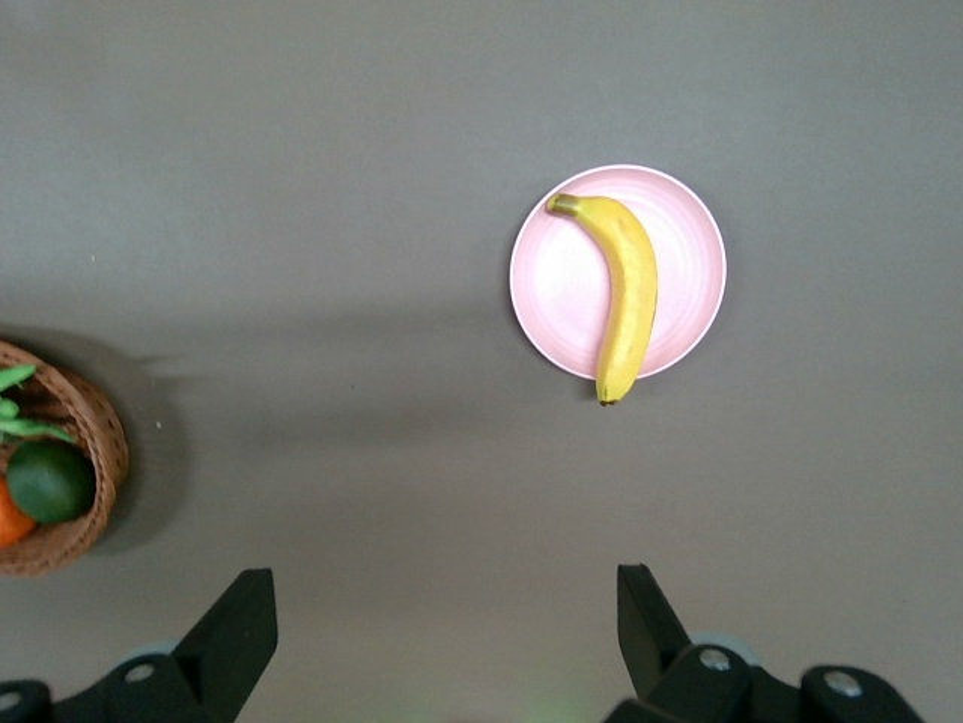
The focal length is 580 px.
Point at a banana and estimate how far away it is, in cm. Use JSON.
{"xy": [613, 226], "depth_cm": 50.9}
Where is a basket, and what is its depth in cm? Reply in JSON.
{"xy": [57, 398], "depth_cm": 58.3}
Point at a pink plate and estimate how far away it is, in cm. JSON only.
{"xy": [560, 274], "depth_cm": 55.4}
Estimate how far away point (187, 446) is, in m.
0.614
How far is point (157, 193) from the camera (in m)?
0.560
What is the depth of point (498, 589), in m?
0.632
